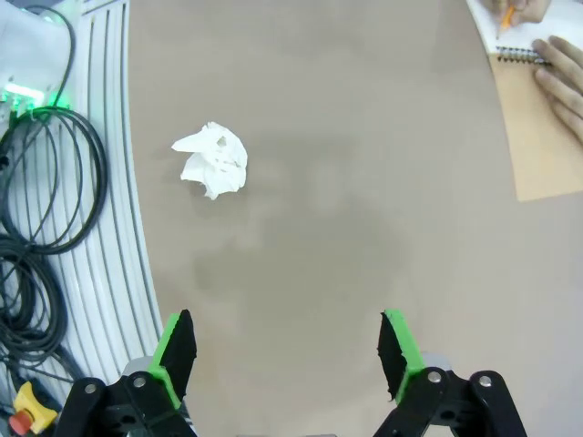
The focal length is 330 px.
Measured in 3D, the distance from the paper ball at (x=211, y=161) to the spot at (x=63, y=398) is 20.9 in.
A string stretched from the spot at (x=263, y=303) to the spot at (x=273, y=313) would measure 0.5 in.
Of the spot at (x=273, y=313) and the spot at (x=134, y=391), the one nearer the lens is the spot at (x=134, y=391).
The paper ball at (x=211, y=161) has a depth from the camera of 9.0 in.
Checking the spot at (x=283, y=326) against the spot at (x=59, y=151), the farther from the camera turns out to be the spot at (x=59, y=151).
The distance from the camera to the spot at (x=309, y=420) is 10.6 in.
